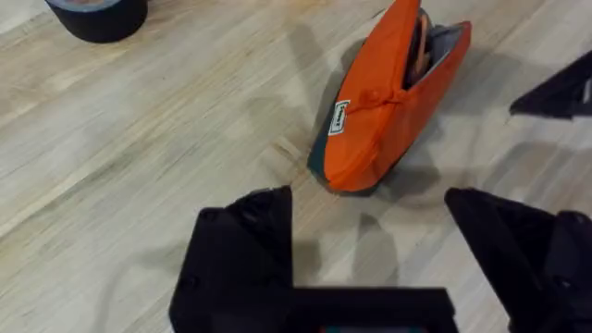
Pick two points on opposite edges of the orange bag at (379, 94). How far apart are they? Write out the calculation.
Real size ≈ 9.5 cm
Opposite edges: (345, 75), (427, 121)
Size in pixels = sqrt((427 - 345)^2 + (121 - 75)^2) = 94 px
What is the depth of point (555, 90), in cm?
16.8
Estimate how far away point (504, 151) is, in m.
0.405
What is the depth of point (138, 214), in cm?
32.4
